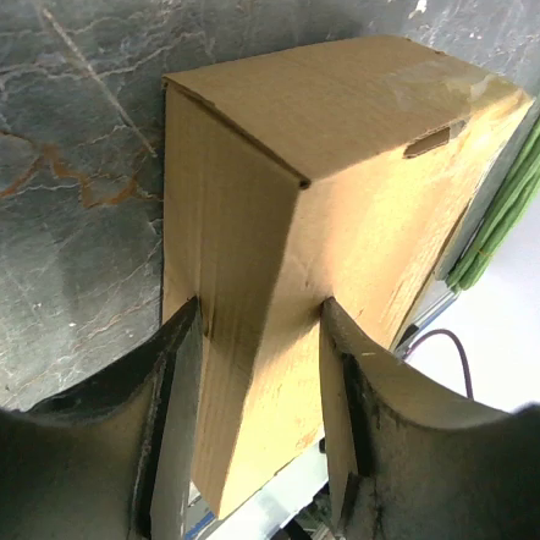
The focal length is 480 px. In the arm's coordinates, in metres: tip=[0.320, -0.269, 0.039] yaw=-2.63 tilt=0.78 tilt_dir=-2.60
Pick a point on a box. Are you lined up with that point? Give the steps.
Box: pixel (325, 166)
Spot straight below the gripper: (259, 310)
Error right in the image ≈ -0.002 m
Error up in the image ≈ 0.069 m
Image right, in the arm's axes = (cos(yaw), sin(yaw)) = (cos(-2.63), sin(-2.63)) = (-0.872, -0.490)
Image up, in the arm's axes = (-sin(yaw), cos(yaw)) = (0.490, -0.872)
Move = error right * image right + error up * image up = -0.002 * (-0.872, -0.490) + 0.069 * (0.490, -0.872) = (0.036, -0.059) m
Goal = tip + move = (0.320, -0.269) + (0.036, -0.059) = (0.356, -0.328) m
Distance to move = sqrt(0.036^2 + (-0.059)^2) = 0.069 m
Lined up (within 0.02 m)? 0.069 >= 0.02, so no
